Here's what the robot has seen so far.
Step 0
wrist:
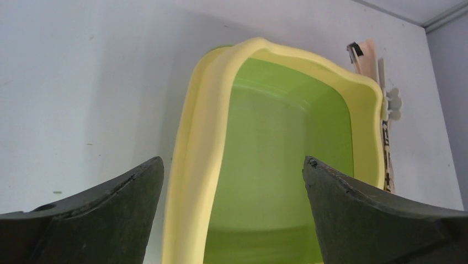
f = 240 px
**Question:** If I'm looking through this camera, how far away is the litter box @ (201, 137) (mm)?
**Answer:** Close to 254 mm.

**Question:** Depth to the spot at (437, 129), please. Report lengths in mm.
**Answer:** It's 630 mm away.

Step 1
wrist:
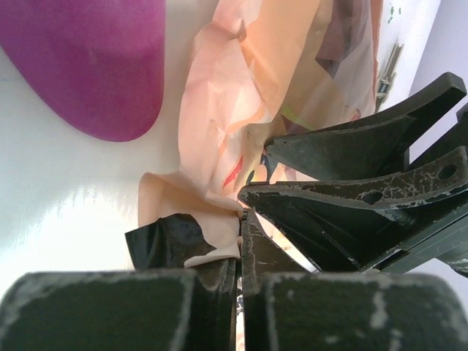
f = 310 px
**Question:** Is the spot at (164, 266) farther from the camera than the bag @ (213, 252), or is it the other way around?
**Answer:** Probably the spot at (164, 266).

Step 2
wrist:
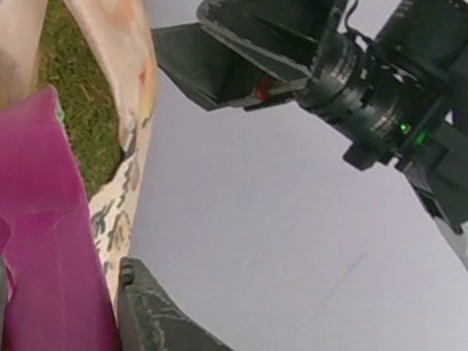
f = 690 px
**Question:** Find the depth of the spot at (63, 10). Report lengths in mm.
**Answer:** Approximately 295 mm.

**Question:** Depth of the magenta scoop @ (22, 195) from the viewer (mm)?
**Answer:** It's 178 mm away.

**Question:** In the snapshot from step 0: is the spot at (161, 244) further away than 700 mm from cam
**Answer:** nope

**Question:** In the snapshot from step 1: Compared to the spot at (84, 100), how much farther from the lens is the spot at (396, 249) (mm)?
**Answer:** Roughly 28 mm.

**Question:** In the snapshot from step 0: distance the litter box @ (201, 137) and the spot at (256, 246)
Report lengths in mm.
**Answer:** Somewhere around 220 mm.

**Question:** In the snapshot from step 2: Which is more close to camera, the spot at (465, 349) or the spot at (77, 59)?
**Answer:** The spot at (77, 59), by the look of it.

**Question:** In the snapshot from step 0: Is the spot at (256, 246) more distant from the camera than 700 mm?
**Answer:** nope

